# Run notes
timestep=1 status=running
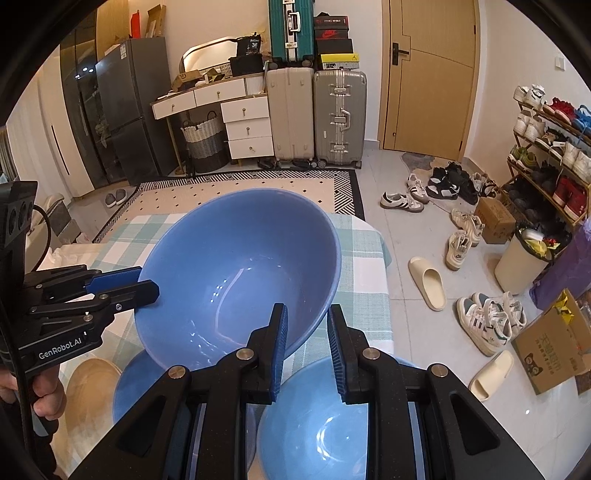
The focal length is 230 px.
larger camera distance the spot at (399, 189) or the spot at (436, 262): The spot at (399, 189).
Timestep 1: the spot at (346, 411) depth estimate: 0.217 m.
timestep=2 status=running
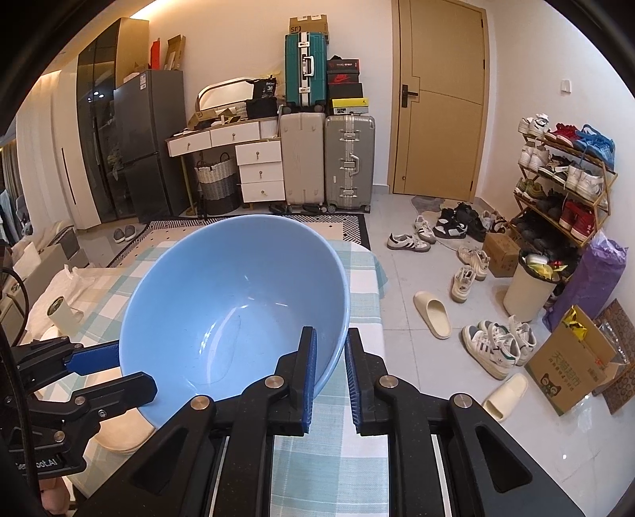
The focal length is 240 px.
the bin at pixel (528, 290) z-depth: 0.902 m.
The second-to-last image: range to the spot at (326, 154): 1.631 m.
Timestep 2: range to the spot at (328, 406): 0.313 m.
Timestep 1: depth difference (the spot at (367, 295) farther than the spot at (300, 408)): 0.158 m.
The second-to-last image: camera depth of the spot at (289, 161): 1.726 m.
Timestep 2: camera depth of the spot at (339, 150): 1.633 m.
